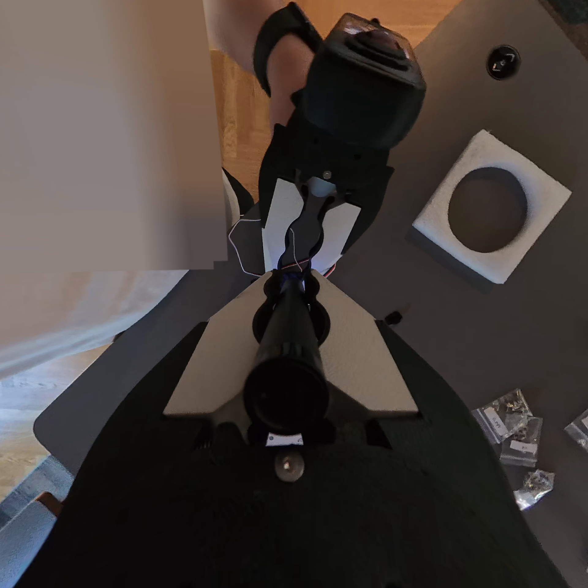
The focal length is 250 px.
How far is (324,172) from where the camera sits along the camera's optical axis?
0.573ft

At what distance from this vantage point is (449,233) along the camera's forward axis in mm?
266

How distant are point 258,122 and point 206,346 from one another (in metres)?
1.51

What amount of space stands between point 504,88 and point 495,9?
8.0 centimetres

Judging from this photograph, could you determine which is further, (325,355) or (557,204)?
(557,204)

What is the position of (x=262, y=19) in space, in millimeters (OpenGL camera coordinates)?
(-25, 219, -196)

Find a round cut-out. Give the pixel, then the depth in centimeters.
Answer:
[490, 206], 27.5 centimeters

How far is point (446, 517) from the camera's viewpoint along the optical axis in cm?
4.3

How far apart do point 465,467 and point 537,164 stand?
0.36 m

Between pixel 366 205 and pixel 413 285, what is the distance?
5.52 inches

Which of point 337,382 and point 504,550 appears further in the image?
point 337,382

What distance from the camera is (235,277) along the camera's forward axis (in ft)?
0.95

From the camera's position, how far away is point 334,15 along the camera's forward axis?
1.22 metres

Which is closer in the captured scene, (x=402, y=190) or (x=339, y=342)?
(x=339, y=342)

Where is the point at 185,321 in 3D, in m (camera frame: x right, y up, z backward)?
(-0.130, -0.033, -0.295)

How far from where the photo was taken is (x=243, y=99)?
4.179 feet

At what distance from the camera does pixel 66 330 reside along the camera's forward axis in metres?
0.21

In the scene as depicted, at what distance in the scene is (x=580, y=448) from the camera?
29.2 cm
